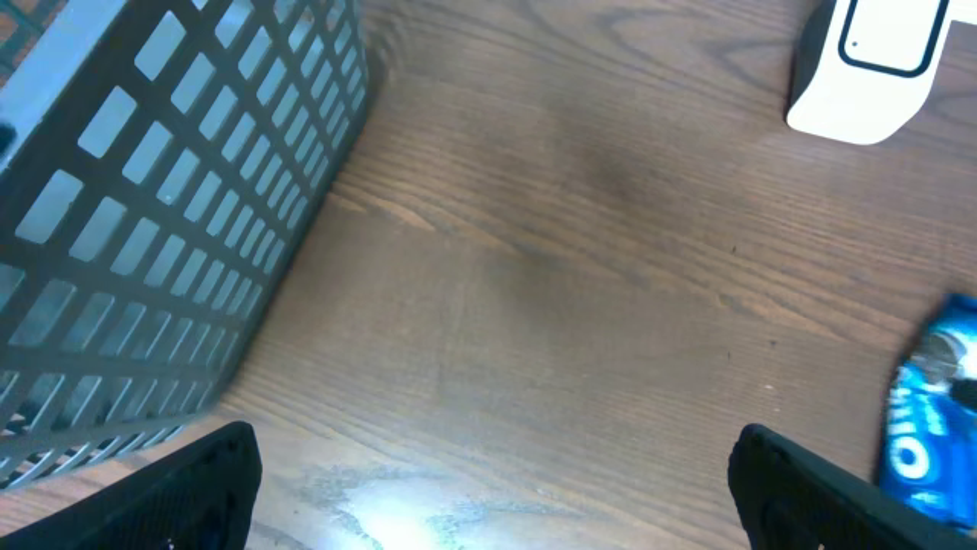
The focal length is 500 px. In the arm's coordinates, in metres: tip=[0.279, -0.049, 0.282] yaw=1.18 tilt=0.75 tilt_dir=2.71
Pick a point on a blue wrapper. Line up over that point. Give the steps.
Blue wrapper: at (927, 471)
Going straight down, the gripper lands at: (476, 430)
Gap right in the picture ≈ 0.331 m
Gap up in the picture ≈ -0.027 m
Picture right, in the arm's axes = (cos(yaw), sin(yaw)) = (cos(1.18), sin(1.18)) = (0.381, 0.925)
Picture up, in the arm's axes = (-sin(yaw), cos(yaw)) = (-0.925, 0.381)
Move = gap right · picture right + gap up · picture up = 0.331 · (0.381, 0.925) + (-0.027) · (-0.925, 0.381) = (0.151, 0.296) m
New position = tip + move = (0.279, -0.049) + (0.151, 0.296) = (0.430, 0.247) m
Length of the move = √(0.151² + 0.296²) = 0.332 m
Lined up before moving (within 0.02 m)? 0.332 ≥ 0.02, so no
